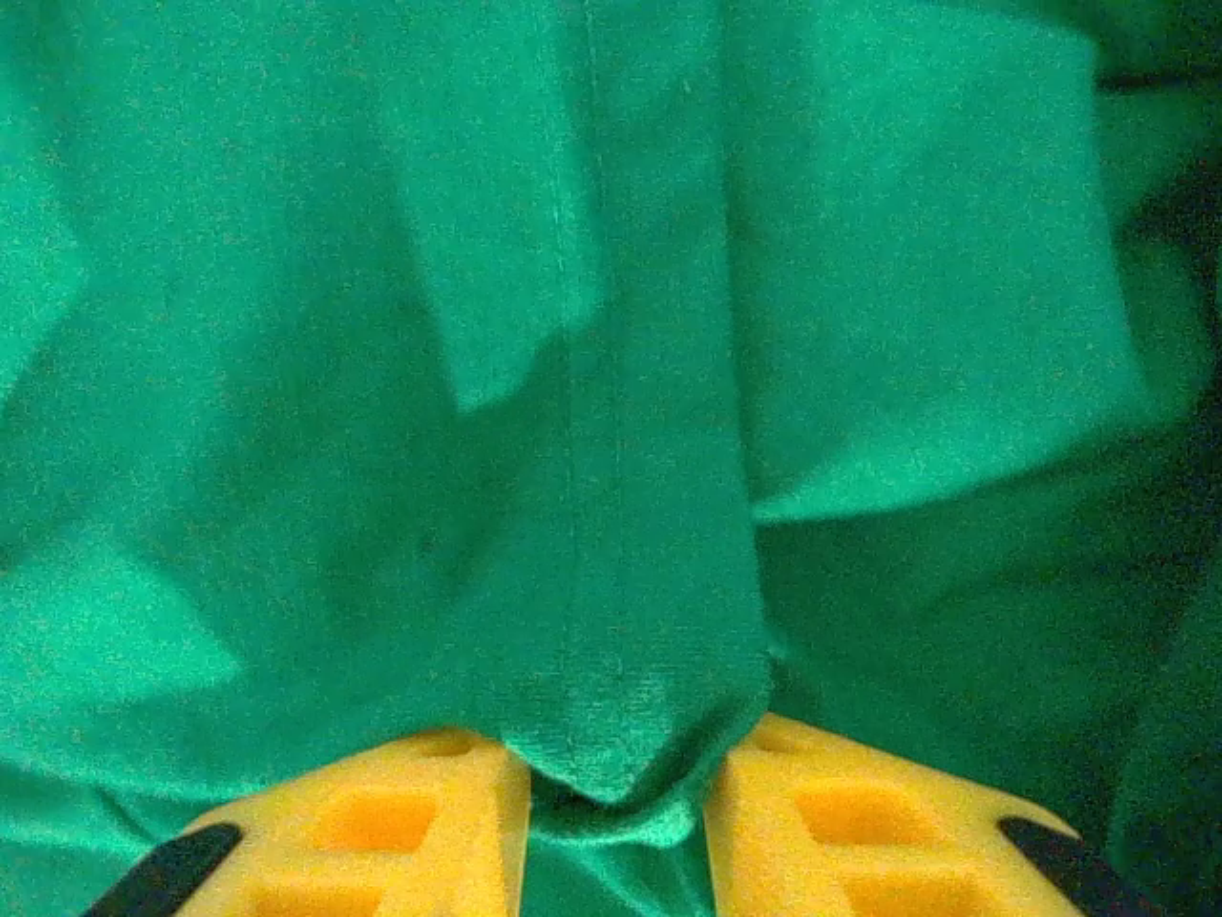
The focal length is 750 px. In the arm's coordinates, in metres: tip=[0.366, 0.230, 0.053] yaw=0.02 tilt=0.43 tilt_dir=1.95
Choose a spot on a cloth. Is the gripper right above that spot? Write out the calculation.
Cloth: pixel (592, 383)
Spot straight below the gripper: (614, 744)
Gap right in the image ~ -0.003 m
Gap up in the image ~ 0.044 m
Image right, in the arm's axes = (cos(yaw), sin(yaw)) = (cos(0.02), sin(0.02)) = (1.000, 0.020)
Image up, in the arm's axes = (-sin(yaw), cos(yaw)) = (-0.020, 1.000)
Move = gap right * image right + gap up * image up = -0.003 * (1.000, 0.020) + 0.044 * (-0.020, 1.000) = (-0.004, 0.044) m
New position = tip + move = (0.366, 0.230) + (-0.004, 0.044) = (0.362, 0.274) m
Length of the move = sqrt((-0.004)**2 + 0.044**2) = 0.044 m
Lined up (within 0.02 m)? 0.044 >= 0.02, so no
